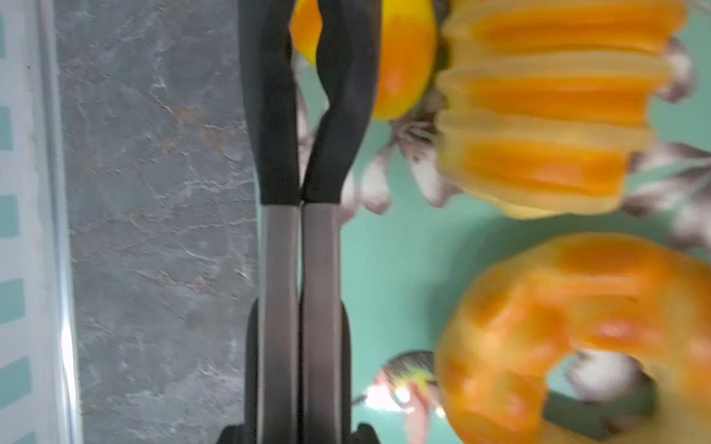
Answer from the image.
Q: Depth order question: does the surface at (76, 400) come after the surface at (491, 273) going away from the camera? Answer yes or no.
A: Yes
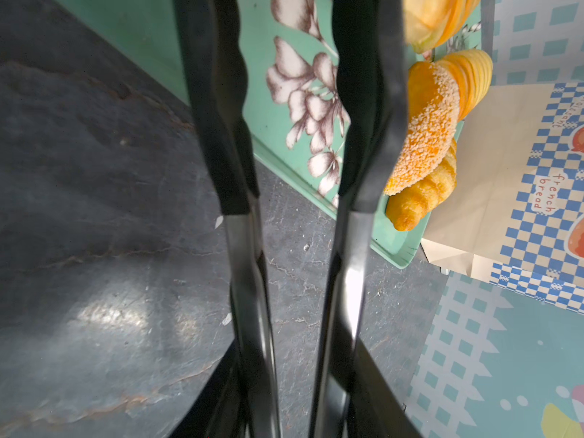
Q: Depth order question: does the surface at (53, 202) come after the surface at (556, 174) going away from the camera? Answer yes or no.
A: No
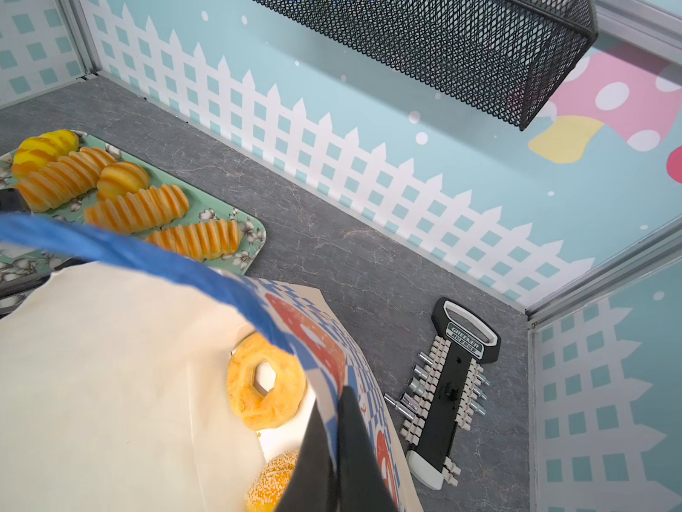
Q: Depth order question: does the surface at (119, 229) come after the surface at (92, 50) going away from the camera? Answer yes or no.
A: No
